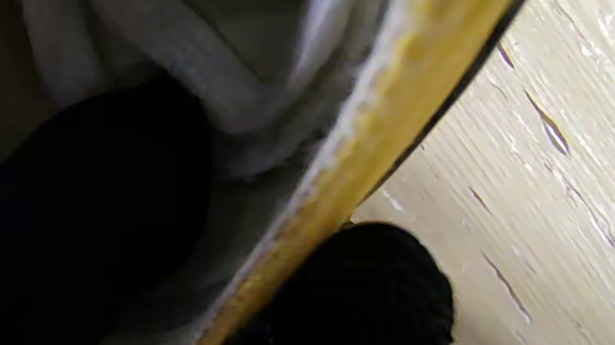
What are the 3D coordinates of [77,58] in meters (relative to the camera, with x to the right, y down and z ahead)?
(-0.040, -0.020, 0.097)

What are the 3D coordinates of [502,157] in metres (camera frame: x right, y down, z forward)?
(0.057, -0.003, 0.198)

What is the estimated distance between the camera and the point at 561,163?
0.599ft

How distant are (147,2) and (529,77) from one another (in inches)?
4.36

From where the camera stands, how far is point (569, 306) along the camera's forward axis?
21.5 cm

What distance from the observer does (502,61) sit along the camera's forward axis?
177 millimetres

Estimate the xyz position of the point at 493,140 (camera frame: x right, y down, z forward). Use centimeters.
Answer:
(5.3, -0.8, 19.7)

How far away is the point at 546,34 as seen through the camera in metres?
0.16

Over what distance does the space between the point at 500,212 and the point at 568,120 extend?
0.05m

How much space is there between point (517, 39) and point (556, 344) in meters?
0.12

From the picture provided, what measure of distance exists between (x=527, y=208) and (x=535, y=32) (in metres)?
0.06

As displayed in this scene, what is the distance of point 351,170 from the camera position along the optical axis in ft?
0.24

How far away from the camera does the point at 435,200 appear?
9.42 inches

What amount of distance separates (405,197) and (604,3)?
0.12 m

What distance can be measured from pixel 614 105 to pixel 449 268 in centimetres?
11.4

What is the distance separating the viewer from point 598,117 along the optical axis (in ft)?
0.54

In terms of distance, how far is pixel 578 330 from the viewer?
0.22m

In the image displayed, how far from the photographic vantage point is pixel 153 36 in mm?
100
